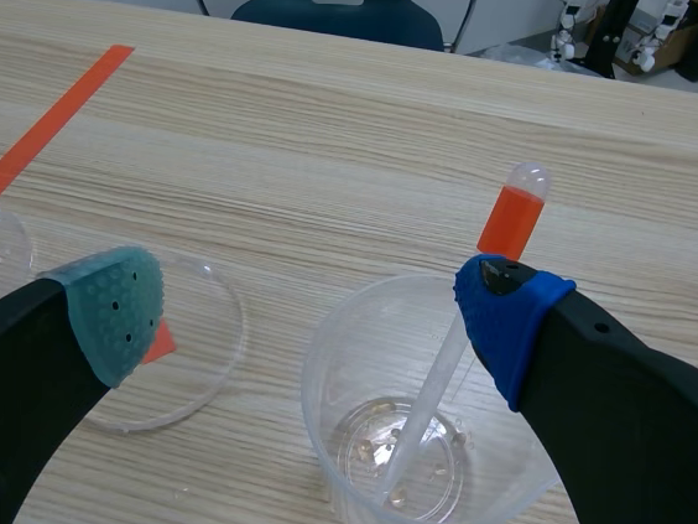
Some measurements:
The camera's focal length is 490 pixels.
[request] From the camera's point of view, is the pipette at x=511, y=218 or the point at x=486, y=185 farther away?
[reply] The farther one is the point at x=486, y=185.
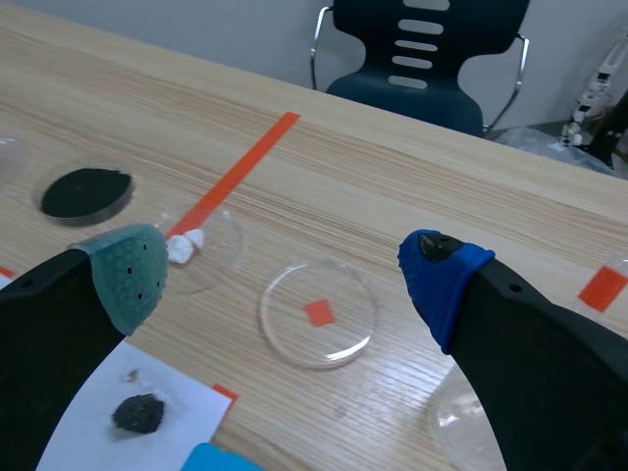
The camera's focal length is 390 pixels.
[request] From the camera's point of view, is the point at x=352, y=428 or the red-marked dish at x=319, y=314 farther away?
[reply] The farther one is the red-marked dish at x=319, y=314.
